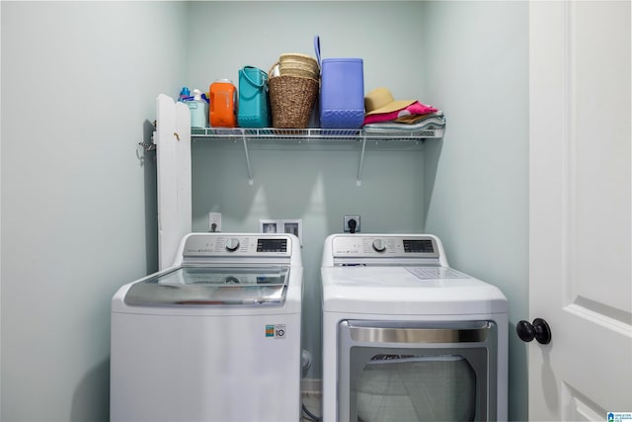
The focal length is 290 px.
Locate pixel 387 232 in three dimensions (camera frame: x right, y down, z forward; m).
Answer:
(0.48, 0.15, 1.98)

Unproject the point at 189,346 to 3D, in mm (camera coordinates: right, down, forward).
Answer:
(-421, 449, 969)

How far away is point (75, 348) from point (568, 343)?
153cm

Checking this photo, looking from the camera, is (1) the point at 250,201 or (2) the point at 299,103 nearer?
(2) the point at 299,103

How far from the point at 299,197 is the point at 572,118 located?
147cm

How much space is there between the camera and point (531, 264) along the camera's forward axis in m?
0.83

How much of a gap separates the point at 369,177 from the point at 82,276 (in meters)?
1.59

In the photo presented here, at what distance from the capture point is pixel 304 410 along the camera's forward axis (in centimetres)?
172

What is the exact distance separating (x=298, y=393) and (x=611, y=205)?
3.30ft

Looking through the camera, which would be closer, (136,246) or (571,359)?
(571,359)

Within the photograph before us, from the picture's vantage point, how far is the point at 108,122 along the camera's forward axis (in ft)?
3.95

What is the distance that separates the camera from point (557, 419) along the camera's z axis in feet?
2.43

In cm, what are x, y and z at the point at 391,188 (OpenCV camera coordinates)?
(51, -15, 198)

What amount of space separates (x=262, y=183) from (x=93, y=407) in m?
1.36

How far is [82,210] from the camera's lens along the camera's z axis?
3.53 ft

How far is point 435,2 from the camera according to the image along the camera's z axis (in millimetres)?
1765

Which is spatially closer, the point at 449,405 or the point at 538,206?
the point at 538,206

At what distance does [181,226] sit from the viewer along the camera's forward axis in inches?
63.6

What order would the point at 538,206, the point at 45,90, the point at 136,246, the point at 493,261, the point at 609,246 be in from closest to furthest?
the point at 609,246, the point at 538,206, the point at 45,90, the point at 493,261, the point at 136,246

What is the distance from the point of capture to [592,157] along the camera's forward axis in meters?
0.63

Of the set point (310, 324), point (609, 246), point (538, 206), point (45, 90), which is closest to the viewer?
point (609, 246)

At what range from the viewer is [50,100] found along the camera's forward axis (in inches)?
37.4

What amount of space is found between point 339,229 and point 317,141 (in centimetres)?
61
